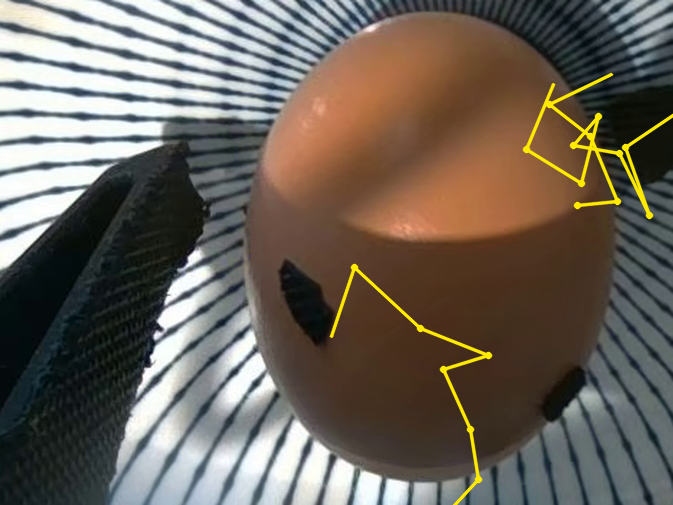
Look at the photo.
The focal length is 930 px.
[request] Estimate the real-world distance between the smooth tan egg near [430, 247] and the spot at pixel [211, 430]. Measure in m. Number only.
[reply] 0.080
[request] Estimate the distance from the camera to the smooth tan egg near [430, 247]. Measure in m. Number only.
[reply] 0.094
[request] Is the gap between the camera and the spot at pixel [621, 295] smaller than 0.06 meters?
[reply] no
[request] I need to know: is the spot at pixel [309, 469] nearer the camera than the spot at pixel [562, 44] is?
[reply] no
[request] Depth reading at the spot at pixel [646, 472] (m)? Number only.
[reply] 0.153
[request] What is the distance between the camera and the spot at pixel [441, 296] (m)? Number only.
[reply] 0.096
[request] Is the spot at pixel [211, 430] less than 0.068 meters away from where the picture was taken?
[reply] no
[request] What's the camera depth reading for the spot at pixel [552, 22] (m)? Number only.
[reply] 0.120
